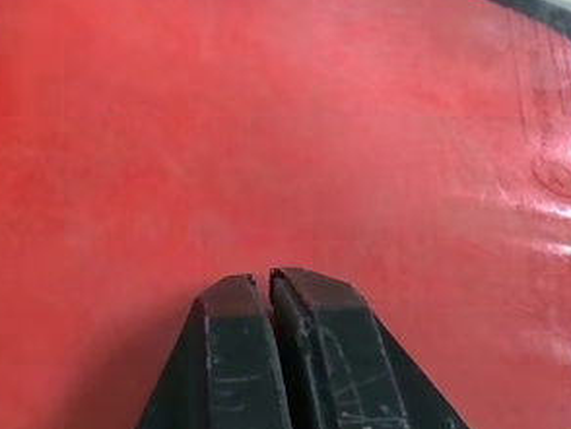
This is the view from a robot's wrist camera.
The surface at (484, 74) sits 15.2 cm from the camera.
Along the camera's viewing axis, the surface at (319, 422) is 6.7 cm out.
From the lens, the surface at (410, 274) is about 12.0 cm away.
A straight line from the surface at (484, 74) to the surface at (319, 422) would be 10.1 cm long.
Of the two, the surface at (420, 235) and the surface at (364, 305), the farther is the surface at (420, 235).
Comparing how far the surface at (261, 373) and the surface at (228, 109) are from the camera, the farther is the surface at (228, 109).
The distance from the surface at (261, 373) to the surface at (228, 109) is 7.1 cm.
